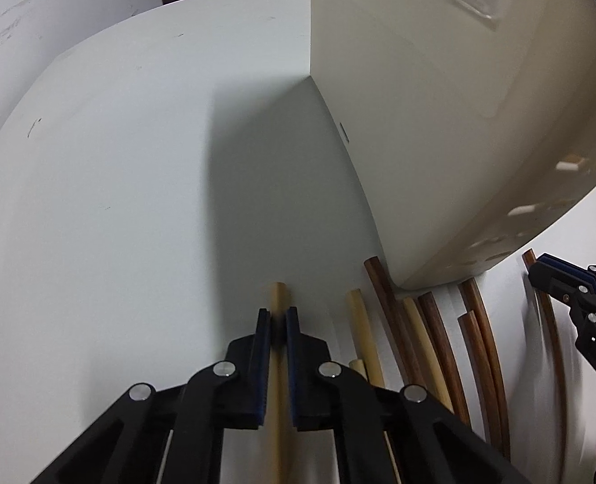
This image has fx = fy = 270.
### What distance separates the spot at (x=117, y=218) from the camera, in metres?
0.147

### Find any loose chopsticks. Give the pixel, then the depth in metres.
(x=438, y=341), 0.119m

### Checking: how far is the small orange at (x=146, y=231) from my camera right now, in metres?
No small orange in view

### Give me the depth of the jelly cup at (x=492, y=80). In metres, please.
Can't see any jelly cup

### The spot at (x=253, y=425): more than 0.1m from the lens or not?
No

